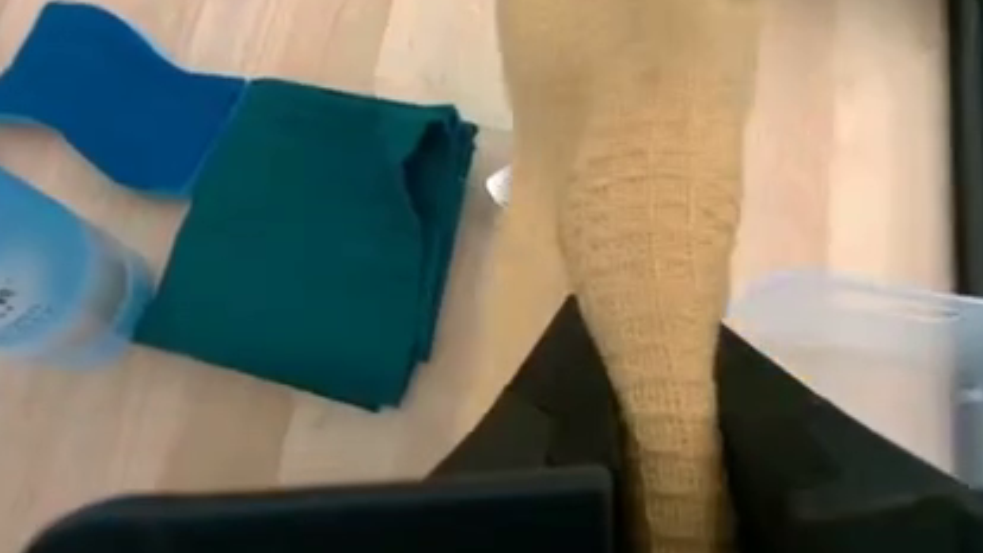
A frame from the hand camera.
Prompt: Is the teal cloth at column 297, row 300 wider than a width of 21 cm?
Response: no

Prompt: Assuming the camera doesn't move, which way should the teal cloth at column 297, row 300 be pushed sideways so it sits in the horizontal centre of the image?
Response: right

